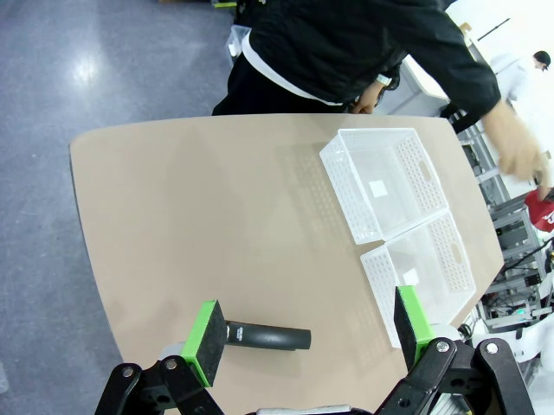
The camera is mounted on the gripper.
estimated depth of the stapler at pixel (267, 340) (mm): 378
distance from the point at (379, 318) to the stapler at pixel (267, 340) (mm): 266
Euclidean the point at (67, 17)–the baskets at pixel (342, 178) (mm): 1884
